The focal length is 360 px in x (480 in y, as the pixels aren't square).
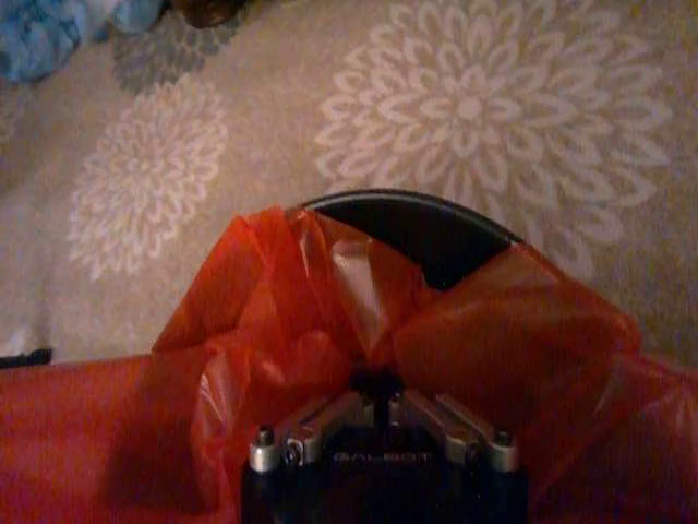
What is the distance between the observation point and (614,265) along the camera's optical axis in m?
0.373

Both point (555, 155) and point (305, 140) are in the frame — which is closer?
point (555, 155)

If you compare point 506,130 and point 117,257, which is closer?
point 506,130

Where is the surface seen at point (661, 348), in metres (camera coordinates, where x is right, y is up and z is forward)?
(0.296, -0.057, 0.337)

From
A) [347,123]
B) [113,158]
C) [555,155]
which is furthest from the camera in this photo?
[113,158]

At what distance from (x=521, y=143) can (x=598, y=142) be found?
0.276ft

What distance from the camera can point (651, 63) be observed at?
0.438m

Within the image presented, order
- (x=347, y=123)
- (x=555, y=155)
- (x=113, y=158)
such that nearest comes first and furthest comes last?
(x=555, y=155)
(x=347, y=123)
(x=113, y=158)

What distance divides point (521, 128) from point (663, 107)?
0.153 meters

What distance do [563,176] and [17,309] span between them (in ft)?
2.733

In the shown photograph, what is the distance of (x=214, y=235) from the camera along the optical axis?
1.743 feet

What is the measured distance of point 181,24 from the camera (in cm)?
76.7

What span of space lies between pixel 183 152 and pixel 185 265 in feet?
0.591

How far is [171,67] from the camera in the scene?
72.0 cm

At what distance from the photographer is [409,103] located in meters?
0.516

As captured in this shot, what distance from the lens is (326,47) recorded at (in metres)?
0.608

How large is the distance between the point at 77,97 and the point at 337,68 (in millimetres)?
614

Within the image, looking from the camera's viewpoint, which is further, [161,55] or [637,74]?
[161,55]

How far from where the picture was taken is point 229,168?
1.874 ft

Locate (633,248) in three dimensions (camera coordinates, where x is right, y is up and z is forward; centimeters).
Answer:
(29.8, 1.7, 37.4)

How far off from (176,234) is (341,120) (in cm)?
29.0

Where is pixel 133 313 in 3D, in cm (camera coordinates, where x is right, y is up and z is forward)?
(-32.4, -4.9, 52.0)

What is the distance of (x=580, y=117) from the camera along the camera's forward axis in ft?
1.446
